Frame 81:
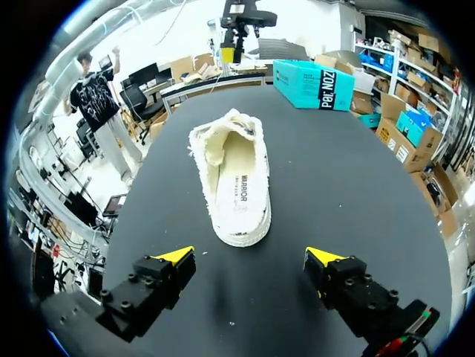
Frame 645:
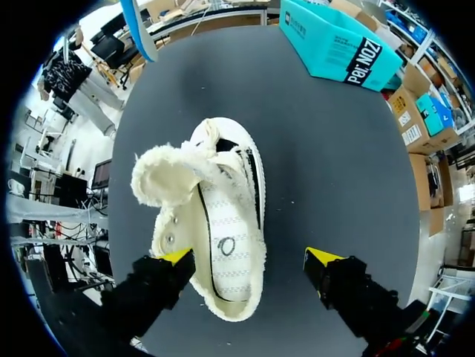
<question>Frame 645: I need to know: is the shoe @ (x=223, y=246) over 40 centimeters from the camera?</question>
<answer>No.</answer>
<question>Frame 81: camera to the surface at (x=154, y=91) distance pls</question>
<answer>The depth is 190.7 centimeters.</answer>
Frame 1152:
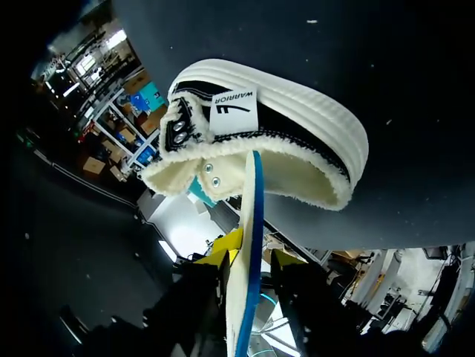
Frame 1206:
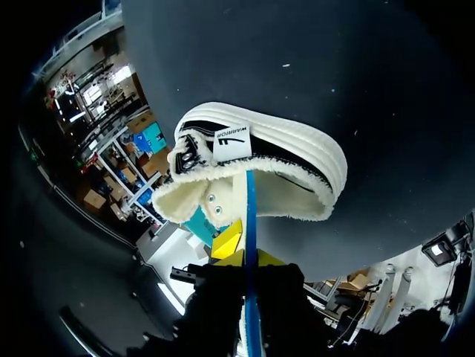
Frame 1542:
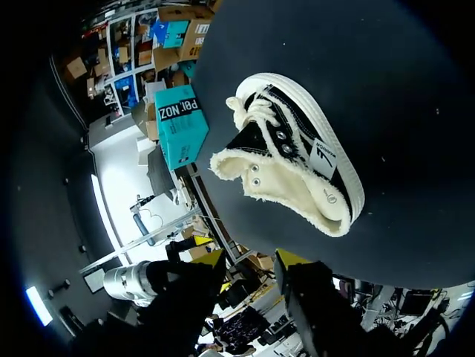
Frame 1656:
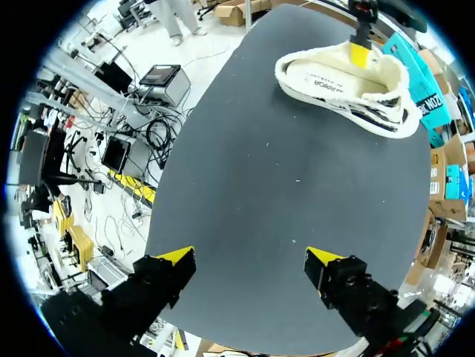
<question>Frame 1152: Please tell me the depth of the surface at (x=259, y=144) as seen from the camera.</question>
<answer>Depth: 8.8 centimeters.</answer>
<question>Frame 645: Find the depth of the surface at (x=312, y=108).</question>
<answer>The camera is 23.8 centimeters from the surface at (x=312, y=108).</answer>
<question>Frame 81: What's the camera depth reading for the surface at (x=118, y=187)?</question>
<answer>152.5 centimeters or so.</answer>
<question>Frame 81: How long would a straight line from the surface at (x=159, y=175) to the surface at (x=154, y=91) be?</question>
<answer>The distance is about 270.5 centimeters.</answer>
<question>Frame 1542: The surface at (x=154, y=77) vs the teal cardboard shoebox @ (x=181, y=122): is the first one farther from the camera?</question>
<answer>Yes.</answer>
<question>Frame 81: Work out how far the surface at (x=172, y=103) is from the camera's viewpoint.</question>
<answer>Estimated at 124.9 centimeters.</answer>
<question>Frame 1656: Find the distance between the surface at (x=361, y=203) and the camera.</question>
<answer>It's roughly 23.8 centimeters from the lens.</answer>
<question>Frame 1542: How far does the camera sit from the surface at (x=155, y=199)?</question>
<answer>Estimated at 279.9 centimeters.</answer>
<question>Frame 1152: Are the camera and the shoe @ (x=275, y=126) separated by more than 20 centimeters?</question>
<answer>No.</answer>
